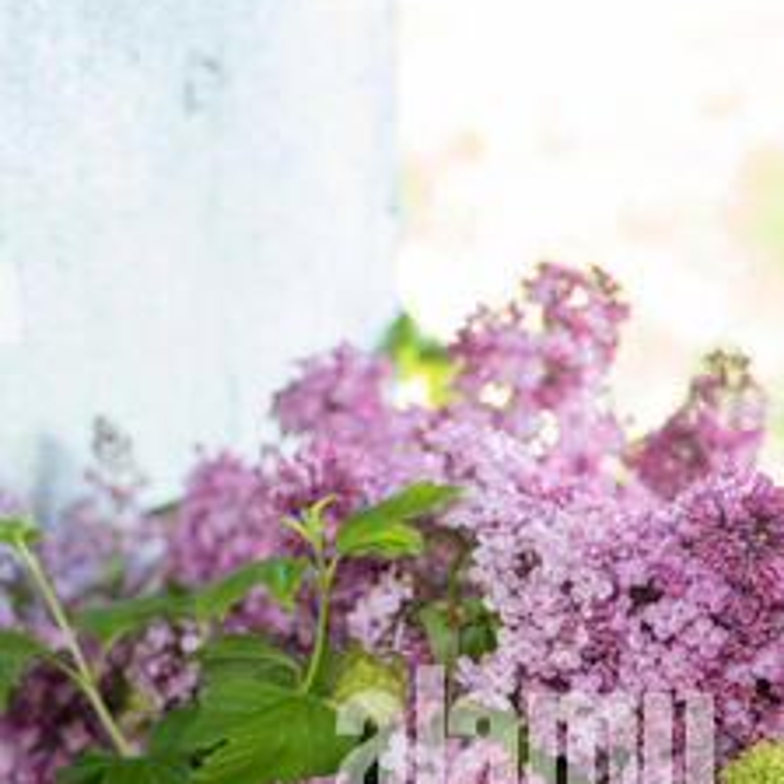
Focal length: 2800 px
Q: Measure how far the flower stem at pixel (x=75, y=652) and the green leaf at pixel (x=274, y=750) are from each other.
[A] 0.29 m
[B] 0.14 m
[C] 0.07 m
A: B
